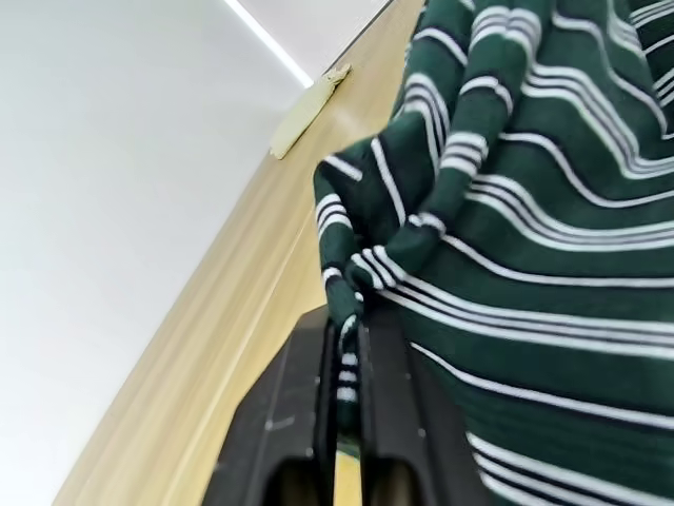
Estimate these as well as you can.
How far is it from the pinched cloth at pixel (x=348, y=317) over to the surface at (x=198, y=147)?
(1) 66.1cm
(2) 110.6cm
1
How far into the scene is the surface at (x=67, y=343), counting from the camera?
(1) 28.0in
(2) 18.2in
2
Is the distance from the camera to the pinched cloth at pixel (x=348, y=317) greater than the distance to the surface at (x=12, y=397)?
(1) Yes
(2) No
2
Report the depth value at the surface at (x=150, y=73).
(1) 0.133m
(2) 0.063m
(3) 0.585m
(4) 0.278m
3
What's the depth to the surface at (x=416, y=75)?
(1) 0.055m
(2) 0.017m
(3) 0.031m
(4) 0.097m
4
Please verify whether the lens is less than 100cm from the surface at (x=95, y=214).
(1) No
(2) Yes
2
